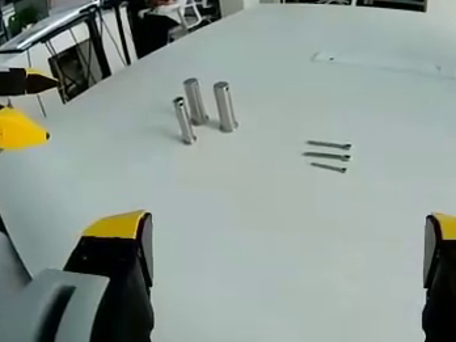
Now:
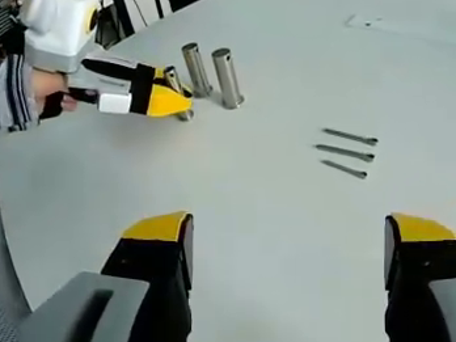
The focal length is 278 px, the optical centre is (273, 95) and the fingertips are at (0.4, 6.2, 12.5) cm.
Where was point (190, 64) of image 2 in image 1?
[190, 96]
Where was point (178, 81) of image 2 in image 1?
[185, 110]
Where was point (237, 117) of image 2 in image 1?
[234, 138]
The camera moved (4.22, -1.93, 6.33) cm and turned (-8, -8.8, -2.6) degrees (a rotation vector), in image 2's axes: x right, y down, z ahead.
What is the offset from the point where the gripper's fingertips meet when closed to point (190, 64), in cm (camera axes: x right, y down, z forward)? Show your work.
Match in image 1: (190, 96)
Lens distortion: small
Corrected for the turn = (190, 96) rotated by (8, 8.8, 2.6) degrees = (235, 55)
Disparity in x = 235 − 190 = 45 px
Pixels from centre = 235 − 273 = -38 px
Depth = (focal length × move right − pixels from centre × move ahead) ÷ disparity = (278 × 4.22 − (-38) × 6.33) ÷ 45 = (1173.16 − (-240.54)) ÷ 45 = 1413.7 ÷ 45 = 31.4 cm
Right of the camera ≈ -9.7 cm
Down from the camera ≈ -3.5 cm
From the fingertips = (right, down, depth) − fingertips = (-9.7, -3.5, 31.4) − (0.4, 6.2, 12.5) = (-10.1, -9.7, 18.9) cm
Between the fingers? no
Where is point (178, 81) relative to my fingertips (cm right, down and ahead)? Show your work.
Match in image 1: (185, 110)
Lens distortion: small
Corrected for the turn = (185, 110) rotated by (8, 8.8, 2.6) degrees = (230, 68)
Disparity in x = 230 − 178 = 52 px
Pixels from centre = 230 − 273 = -43 px
Depth = (focal length × move right − pixels from centre × move ahead) ÷ disparity = (278 × 4.22 − (-43) × 6.33) ÷ 52 = (1173.16 − (-272.19)) ÷ 52 = 1445.35 ÷ 52 = 27.8 cm
Right of the camera ≈ -9.8 cm
Down from the camera ≈ -1.4 cm
From the fingertips = (right, down, depth) − fingertips = (-9.8, -1.4, 27.8) − (0.4, 6.2, 12.5) = (-10.2, -7.6, 15.3) cm
Between the fingers? no
